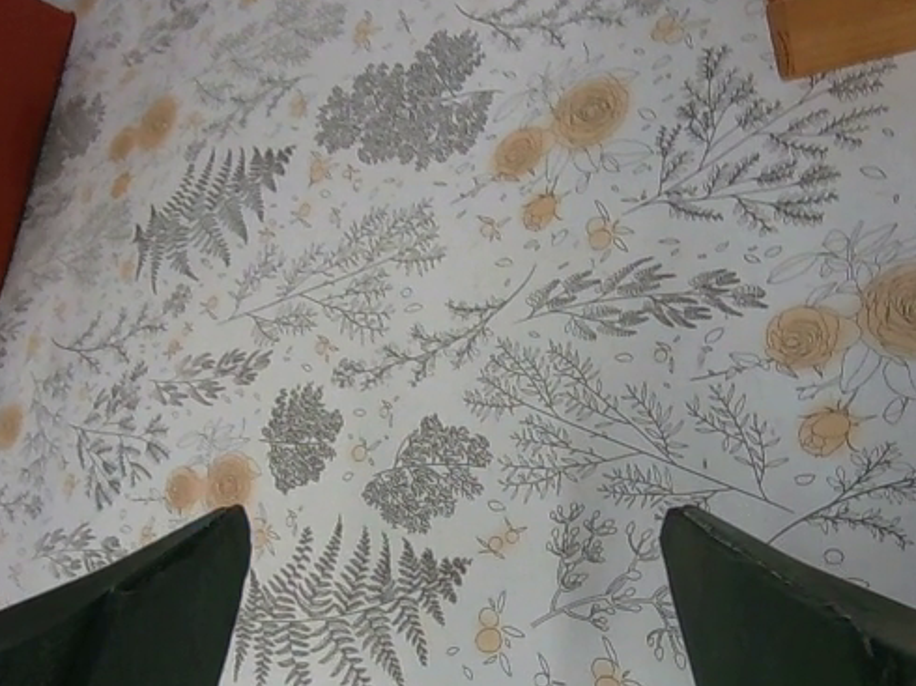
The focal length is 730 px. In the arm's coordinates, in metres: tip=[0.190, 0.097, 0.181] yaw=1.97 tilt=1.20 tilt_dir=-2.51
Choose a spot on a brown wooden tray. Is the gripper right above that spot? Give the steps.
Brown wooden tray: pixel (829, 21)
Spot straight below the gripper: (679, 575)
Offset right in the picture ≈ 0.084 m
Offset up in the picture ≈ 0.209 m
Picture right, in the arm's axes = (cos(yaw), sin(yaw)) = (cos(1.97), sin(1.97)) = (-0.389, 0.921)
Picture up, in the arm's axes = (-sin(yaw), cos(yaw)) = (-0.921, -0.389)
Move = offset right × picture right + offset up × picture up = 0.084 × (-0.389, 0.921) + 0.209 × (-0.921, -0.389) = (-0.225, -0.004) m
New position = tip + move = (0.190, 0.097) + (-0.225, -0.004) = (-0.035, 0.093) m
Length of the move = √((-0.225)² + (-0.004)²) = 0.225 m
Lined up (within 0.02 m)? 0.225 ≥ 0.02, so no
